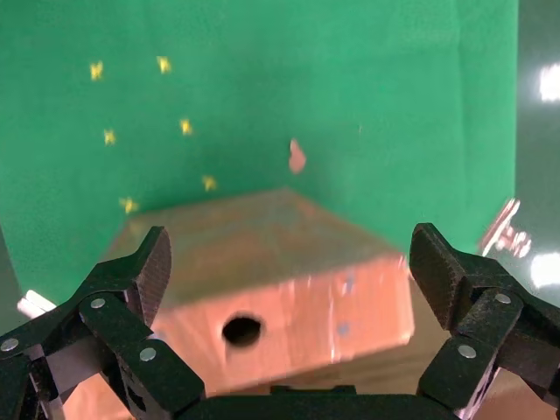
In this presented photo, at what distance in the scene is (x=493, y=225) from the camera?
0.48 metres

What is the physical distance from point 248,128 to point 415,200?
0.21m

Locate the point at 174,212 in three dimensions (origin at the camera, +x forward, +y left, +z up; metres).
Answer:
(0.379, 0.106, -0.002)

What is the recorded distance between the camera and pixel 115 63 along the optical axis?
14.45 inches

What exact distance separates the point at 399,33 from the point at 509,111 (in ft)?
0.53

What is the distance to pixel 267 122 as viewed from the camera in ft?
1.33

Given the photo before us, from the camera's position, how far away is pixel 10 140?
366mm

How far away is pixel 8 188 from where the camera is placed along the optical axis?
1.234 feet

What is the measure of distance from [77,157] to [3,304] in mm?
190

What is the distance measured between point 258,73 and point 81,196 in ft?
0.73

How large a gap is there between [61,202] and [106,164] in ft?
0.20

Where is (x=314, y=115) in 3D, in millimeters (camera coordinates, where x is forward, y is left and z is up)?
(411, -37, 101)

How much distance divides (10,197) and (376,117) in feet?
1.29

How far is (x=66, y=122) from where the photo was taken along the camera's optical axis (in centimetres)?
37.1

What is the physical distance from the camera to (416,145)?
1.435 feet

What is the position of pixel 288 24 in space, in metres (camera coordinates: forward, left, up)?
(0.386, -0.008, 0.187)

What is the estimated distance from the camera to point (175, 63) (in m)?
0.38

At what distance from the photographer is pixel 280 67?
1.293 feet
